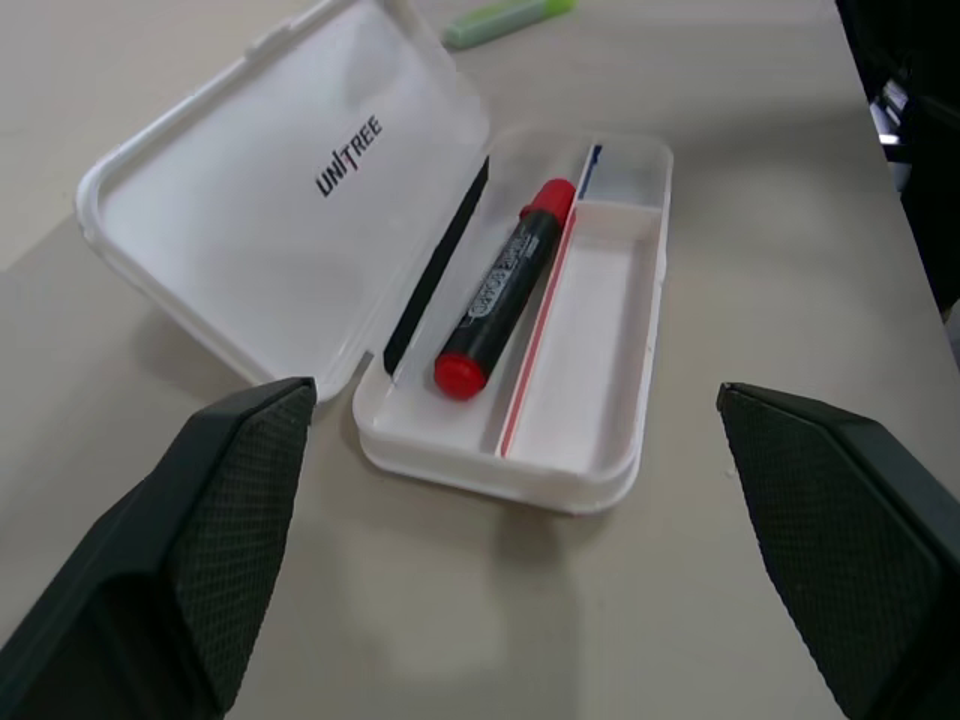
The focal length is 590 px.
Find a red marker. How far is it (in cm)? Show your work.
Pixel: (507, 287)
Endpoints: (485, 276), (527, 300)
Apparent span = √((527 − 485)² + (300 − 276)²) = 48 px
True span ≈ 1.8 cm
Distance from the camera = focal length × true span ÷ apparent span = 590 × 1.8 ÷ 48 = 22.1 cm
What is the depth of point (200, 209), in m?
0.17
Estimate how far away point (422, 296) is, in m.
0.23
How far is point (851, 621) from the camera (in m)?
0.07
